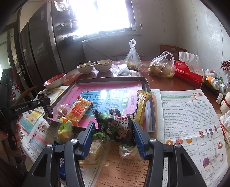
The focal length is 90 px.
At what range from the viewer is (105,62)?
1.774 ft

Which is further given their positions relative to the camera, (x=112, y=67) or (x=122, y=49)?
(x=122, y=49)

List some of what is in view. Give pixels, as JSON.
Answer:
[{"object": "red tissue pack", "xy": [190, 73]}]

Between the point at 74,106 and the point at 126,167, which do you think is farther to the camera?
the point at 74,106

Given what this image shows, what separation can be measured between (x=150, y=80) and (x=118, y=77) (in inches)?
5.96

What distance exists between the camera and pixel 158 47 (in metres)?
0.999

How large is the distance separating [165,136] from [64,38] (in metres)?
1.241

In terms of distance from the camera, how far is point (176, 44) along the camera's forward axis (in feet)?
2.878

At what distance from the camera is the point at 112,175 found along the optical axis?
118 millimetres

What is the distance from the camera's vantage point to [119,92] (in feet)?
0.972

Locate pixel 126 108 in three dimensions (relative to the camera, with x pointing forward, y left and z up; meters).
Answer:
(0.237, -0.033, -0.020)

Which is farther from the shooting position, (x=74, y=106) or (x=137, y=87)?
(x=137, y=87)

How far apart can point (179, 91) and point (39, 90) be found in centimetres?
153.7

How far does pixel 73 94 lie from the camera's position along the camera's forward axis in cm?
32.5

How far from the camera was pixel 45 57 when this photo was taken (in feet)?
2.352

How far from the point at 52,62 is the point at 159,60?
1.017 metres

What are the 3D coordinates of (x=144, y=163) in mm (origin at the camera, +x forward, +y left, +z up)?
(128, -58, -119)

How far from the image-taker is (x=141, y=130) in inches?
3.65
